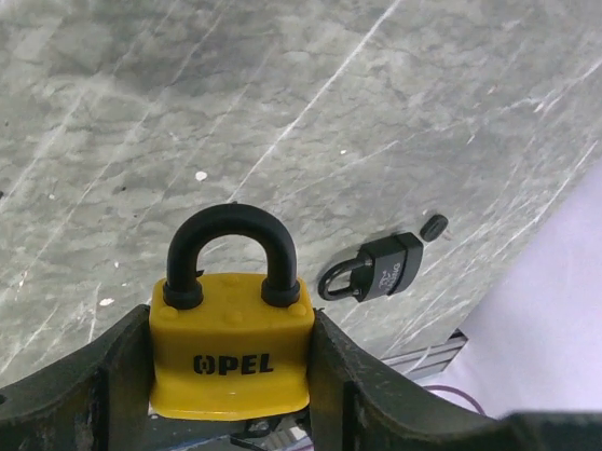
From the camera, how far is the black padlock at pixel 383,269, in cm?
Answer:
36.9 centimetres
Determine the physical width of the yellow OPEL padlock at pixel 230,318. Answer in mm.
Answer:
44 millimetres
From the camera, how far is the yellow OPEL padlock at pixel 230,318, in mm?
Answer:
121 millimetres
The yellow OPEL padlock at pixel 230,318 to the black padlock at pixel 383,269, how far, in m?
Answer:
0.271 metres
